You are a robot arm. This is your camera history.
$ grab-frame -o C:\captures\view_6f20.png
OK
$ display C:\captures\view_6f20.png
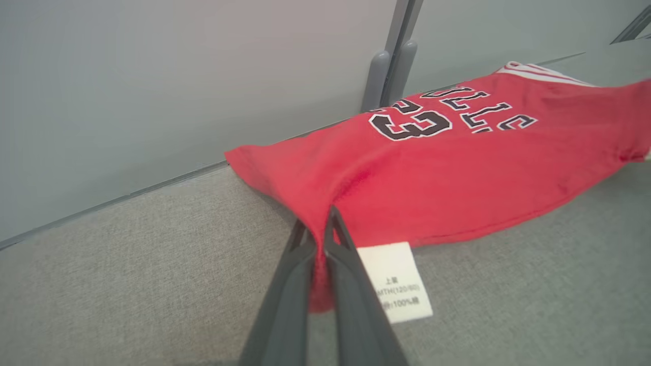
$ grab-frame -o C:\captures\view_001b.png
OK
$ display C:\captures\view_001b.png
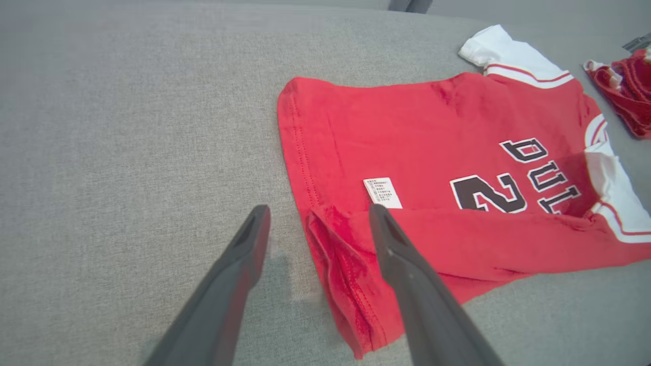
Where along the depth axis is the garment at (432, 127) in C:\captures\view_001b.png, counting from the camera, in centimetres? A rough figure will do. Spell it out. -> twenty-five centimetres
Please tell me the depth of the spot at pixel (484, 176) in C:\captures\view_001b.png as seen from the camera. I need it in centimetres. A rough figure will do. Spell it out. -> twenty-four centimetres
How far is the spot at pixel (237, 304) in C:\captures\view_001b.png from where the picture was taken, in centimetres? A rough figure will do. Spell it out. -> seven centimetres
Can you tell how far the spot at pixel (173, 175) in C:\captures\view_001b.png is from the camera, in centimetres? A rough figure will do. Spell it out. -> nineteen centimetres
